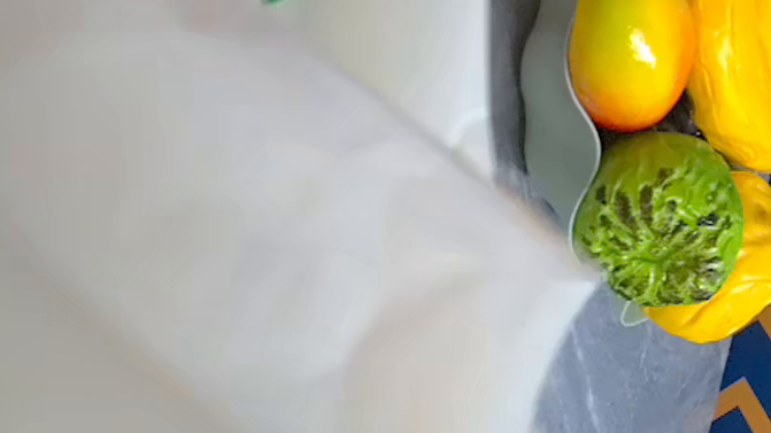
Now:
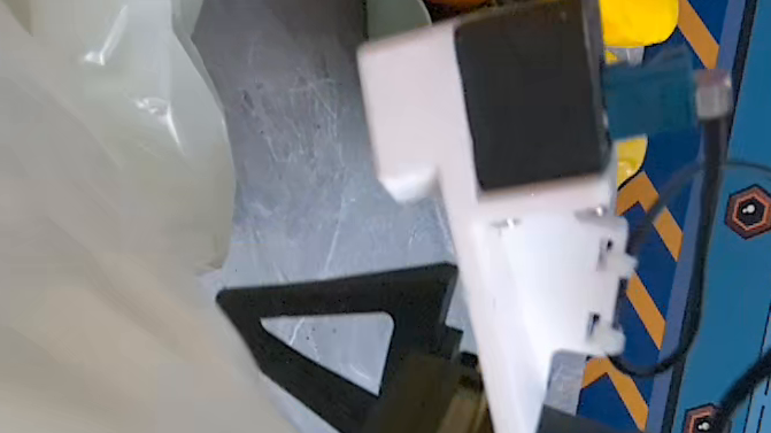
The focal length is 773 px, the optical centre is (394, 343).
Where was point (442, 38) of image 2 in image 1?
moved
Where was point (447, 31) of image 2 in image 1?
moved
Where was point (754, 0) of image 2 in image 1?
out of view
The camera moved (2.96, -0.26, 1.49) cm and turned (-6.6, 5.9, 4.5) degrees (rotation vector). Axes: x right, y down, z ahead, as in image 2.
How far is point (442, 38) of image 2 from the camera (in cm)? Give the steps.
Match in image 1: it moved, so can't triangulate
Estimated depth ≈ 14.6 cm
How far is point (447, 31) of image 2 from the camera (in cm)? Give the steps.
Match in image 1: it moved, so can't triangulate
Estimated depth ≈ 14.6 cm
